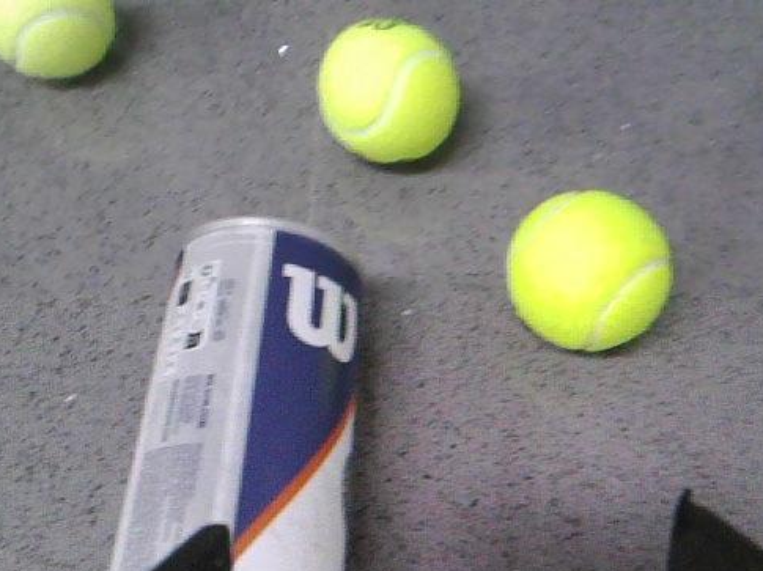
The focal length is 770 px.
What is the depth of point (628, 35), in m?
0.451
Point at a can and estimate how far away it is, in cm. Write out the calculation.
Position in the image: (249, 412)
Opposite edges: (129, 478), (344, 492)
Span in the image = √((344 − 129)² + (492 − 478)²) = 215 px
Physical span ≈ 7.0 cm
Distance = focal length × physical span / span in the image = 770 × 7.0 / 215 = 25.1 cm
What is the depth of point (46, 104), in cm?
42.1
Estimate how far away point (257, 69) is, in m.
0.434
